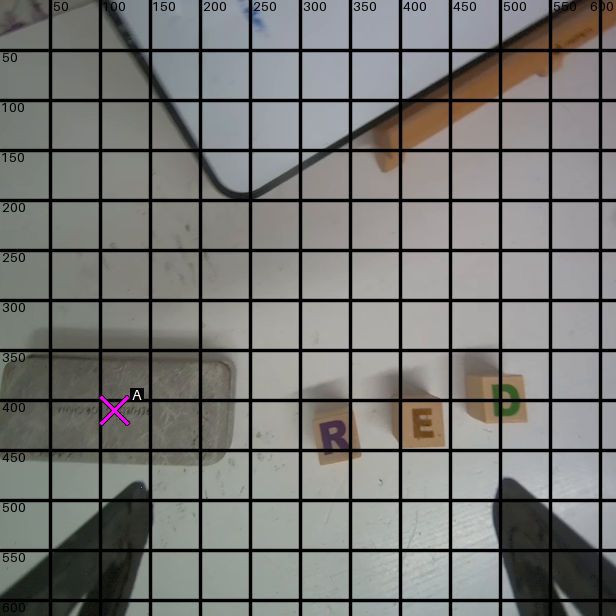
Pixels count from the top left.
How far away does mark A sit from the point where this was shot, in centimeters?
24.0 cm
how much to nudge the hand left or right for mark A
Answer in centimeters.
left by 14.5 cm
